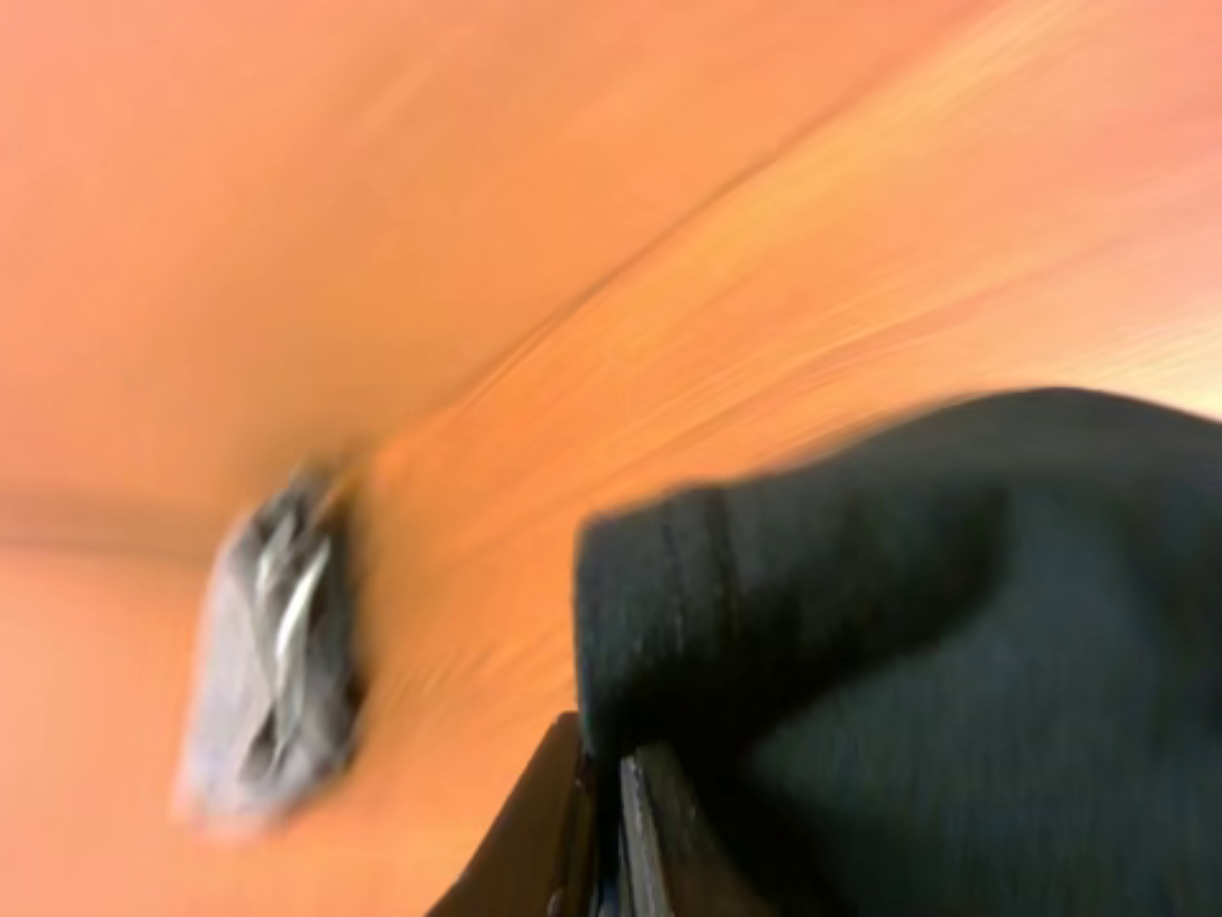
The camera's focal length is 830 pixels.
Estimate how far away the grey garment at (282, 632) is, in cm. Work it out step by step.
True size: about 34.1 cm
Opposite edges: (255, 827), (306, 472)
Size in the image = sqrt((306 - 255)^2 + (827 - 472)^2) = 359 px
Distance from the camera = focal length * true size / size in the image = 830 * 34.1 / 359 = 78.8 cm
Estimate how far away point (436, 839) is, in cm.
59.6
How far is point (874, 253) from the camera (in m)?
0.44
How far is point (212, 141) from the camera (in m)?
0.49
